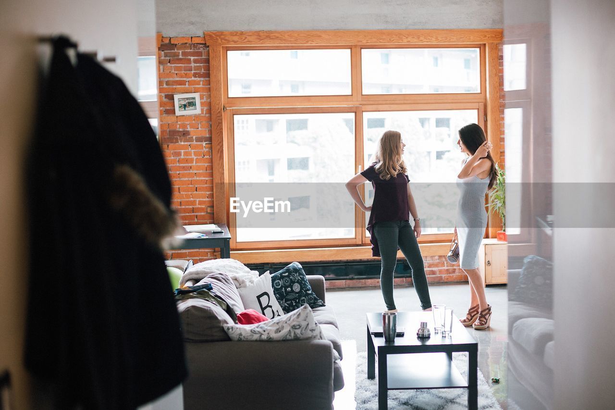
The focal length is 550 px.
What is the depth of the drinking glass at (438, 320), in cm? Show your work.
Edges: (438, 304), (438, 333)
True size: about 15.7 cm
Apparent size = 333 - 304 = 29 px
Distance from the camera = focal length * true size / apparent size = 550 * 15.7 / 29 = 297.8 cm
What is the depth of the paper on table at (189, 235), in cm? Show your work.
Edges: (176, 236), (205, 234)
True size: about 24.2 cm
Apparent size = sqrt((205 - 176)^2 + (236 - 234)^2) = 29 px
Distance from the camera = focal length * true size / apparent size = 550 * 24.2 / 29 = 459.0 cm
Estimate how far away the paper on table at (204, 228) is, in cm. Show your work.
Edges: (184, 228), (220, 228)
True size: about 33.1 cm
Apparent size = 220 - 184 = 36 px
Distance from the camera = focal length * true size / apparent size = 550 * 33.1 / 36 = 505.7 cm
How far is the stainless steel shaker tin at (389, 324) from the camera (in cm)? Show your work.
Edges: (389, 310), (389, 343)
True size: about 16.8 cm
Apparent size = 343 - 310 = 33 px
Distance from the camera = focal length * true size / apparent size = 550 * 16.8 / 33 = 280.0 cm
